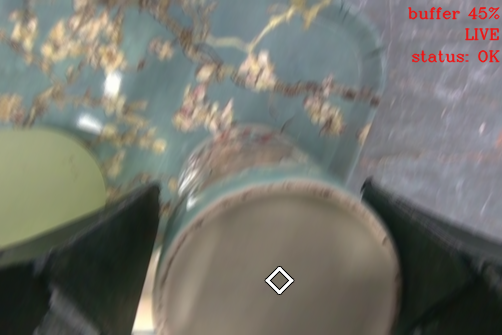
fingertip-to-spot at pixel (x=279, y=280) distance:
5.4 cm
